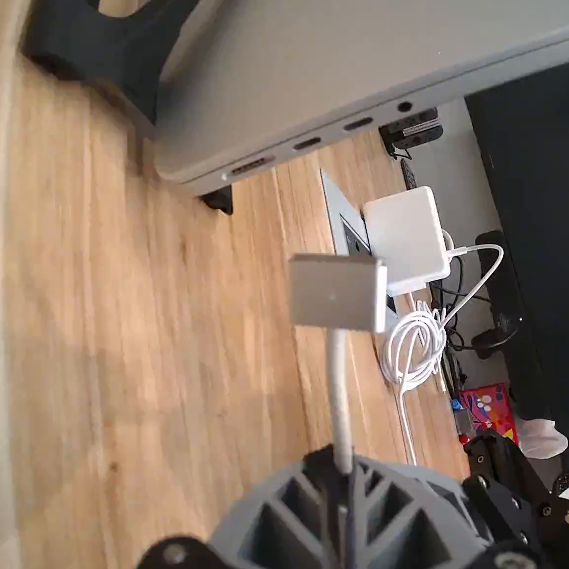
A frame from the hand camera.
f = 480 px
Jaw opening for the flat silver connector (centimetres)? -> 2.1 centimeters
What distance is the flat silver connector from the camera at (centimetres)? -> 10.1 centimeters
